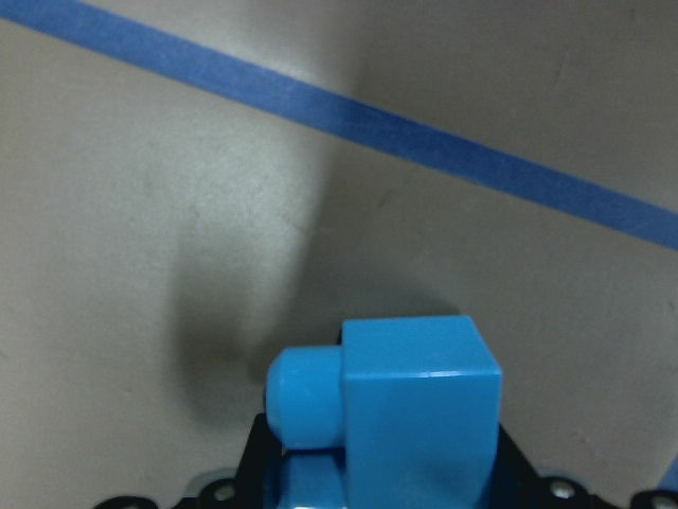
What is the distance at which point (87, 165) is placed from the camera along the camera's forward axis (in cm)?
12.6

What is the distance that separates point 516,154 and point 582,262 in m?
0.04

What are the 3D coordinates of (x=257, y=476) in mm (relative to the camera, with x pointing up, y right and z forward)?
(-50, -19, 111)

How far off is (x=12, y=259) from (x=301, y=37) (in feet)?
0.32

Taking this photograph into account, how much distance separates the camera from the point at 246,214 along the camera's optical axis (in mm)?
132

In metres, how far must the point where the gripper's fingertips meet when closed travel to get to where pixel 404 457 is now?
0.05

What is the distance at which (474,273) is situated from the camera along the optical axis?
0.14 metres

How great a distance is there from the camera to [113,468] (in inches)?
6.12

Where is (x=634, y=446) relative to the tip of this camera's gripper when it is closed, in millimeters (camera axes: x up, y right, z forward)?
(-6, 86, 4)

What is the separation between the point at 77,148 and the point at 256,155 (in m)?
0.04

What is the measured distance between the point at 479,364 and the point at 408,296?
0.03 m

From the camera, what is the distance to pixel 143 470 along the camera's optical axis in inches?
6.15

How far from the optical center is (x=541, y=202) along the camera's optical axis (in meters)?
0.14

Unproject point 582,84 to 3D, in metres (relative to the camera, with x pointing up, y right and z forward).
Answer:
(0.044, 0.062, 0.126)

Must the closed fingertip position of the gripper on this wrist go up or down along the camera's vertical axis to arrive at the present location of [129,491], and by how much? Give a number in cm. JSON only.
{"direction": "down", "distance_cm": 1.9}

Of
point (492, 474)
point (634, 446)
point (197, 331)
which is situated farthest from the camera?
point (634, 446)

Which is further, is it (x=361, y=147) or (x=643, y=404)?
(x=643, y=404)

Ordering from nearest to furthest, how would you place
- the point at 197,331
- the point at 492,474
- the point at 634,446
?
1. the point at 492,474
2. the point at 197,331
3. the point at 634,446

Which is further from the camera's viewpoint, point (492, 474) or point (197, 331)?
point (197, 331)

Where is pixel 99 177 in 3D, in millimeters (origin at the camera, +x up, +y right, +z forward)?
(20, -63, 127)

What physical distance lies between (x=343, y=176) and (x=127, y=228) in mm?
60

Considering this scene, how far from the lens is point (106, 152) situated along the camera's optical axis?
125 mm

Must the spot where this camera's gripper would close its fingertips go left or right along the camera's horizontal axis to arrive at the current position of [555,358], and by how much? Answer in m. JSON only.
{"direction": "right", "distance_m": 0.054}

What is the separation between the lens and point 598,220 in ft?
0.45

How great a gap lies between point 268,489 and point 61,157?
96 mm

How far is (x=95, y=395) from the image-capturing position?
147 millimetres

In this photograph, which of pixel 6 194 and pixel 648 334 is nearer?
pixel 6 194
